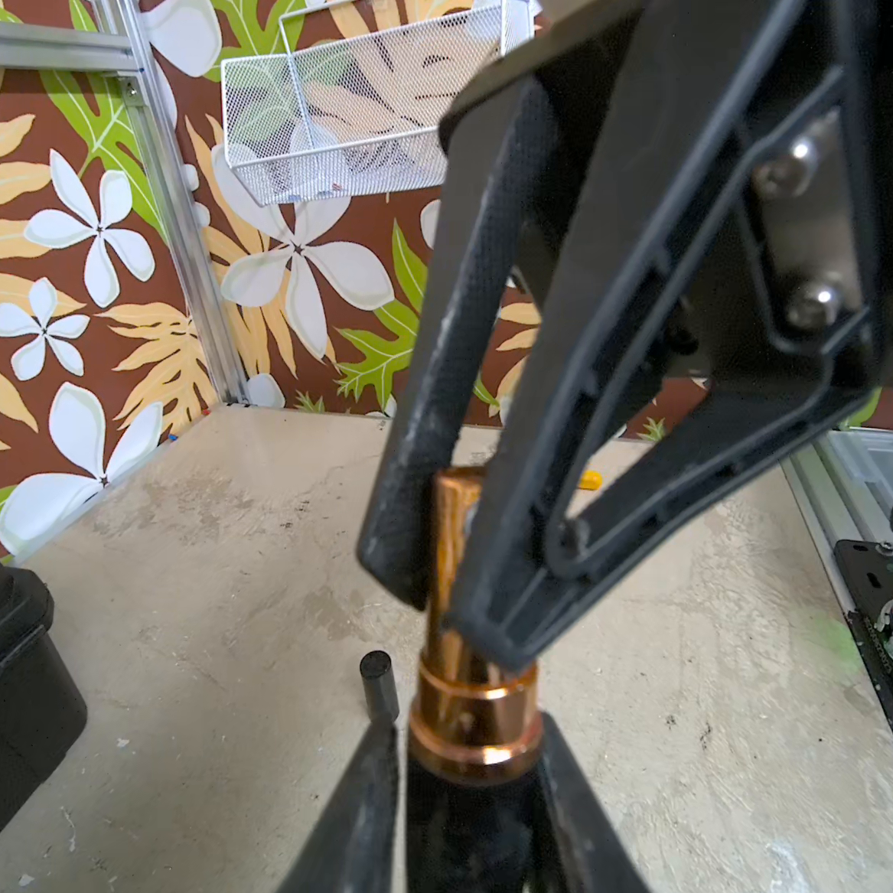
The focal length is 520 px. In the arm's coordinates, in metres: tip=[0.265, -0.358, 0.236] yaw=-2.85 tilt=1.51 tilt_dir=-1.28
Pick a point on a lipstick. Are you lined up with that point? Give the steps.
Lipstick: at (470, 725)
Where the gripper would land if lowered straight down: (466, 741)
Offset right in the image ≈ 0.003 m
Offset up in the image ≈ -0.015 m (measured in the arm's xy plane; from this camera angle, the point appears above the landing spot)
Image right, in the arm's axes = (cos(yaw), sin(yaw)) = (cos(-2.85), sin(-2.85)) = (-0.958, -0.287)
Image up, in the arm's axes = (-sin(yaw), cos(yaw)) = (0.287, -0.958)
Move = offset right * image right + offset up * image up = 0.003 * (-0.958, -0.287) + (-0.015) * (0.287, -0.958) = (-0.007, 0.014) m
Target = tip + move = (0.265, -0.358) + (-0.007, 0.014) = (0.258, -0.344) m
Length of the move = sqrt((-0.007)^2 + 0.014^2) = 0.016 m
Lined up (within 0.02 m)? 0.016 < 0.02, so yes
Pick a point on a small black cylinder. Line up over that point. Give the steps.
Small black cylinder: at (379, 682)
Where the gripper would land if lowered straight down: (466, 741)
Offset right in the image ≈ -0.064 m
Offset up in the image ≈ 0.150 m
Image right, in the arm's axes = (cos(yaw), sin(yaw)) = (cos(-2.85), sin(-2.85)) = (-0.958, -0.287)
Image up, in the arm's axes = (-sin(yaw), cos(yaw)) = (0.287, -0.958)
Move = offset right * image right + offset up * image up = -0.064 * (-0.958, -0.287) + 0.150 * (0.287, -0.958) = (0.104, -0.125) m
Target = tip + move = (0.265, -0.358) + (0.104, -0.125) = (0.369, -0.483) m
Length of the move = sqrt(0.104^2 + (-0.125)^2) = 0.163 m
Lined up already (within 0.02 m)? 0.163 >= 0.02, so no
